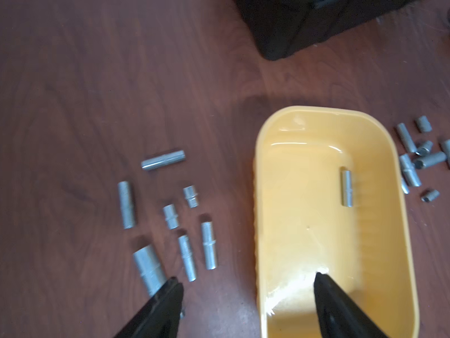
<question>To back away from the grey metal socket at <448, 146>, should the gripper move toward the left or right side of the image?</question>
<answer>left</answer>
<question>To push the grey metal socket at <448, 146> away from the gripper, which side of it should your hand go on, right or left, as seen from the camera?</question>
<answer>left</answer>
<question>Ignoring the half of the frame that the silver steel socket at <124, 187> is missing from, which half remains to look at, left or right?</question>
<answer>left</answer>
